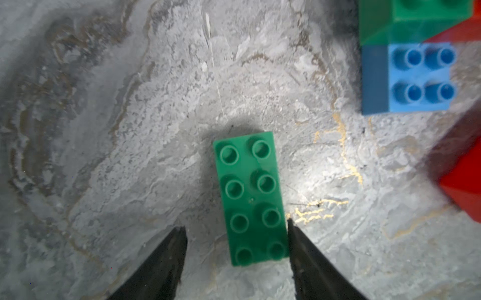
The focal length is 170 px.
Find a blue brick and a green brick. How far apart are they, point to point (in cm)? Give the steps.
Blue brick: at (406, 83), depth ~ 8.7 cm
Green brick: at (246, 163), depth ~ 8.4 cm
Gap in the image plane ~ 9.1 cm
Depth gap = 8.7 - 8.4 = 0.3 cm
Total distance = sqrt(gap in the image plane**2 + depth gap**2) = sqrt(9.1**2 + 0.3**2) = 9.1 cm
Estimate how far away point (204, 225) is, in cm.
10.8
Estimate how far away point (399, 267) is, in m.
0.109
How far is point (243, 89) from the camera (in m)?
0.105
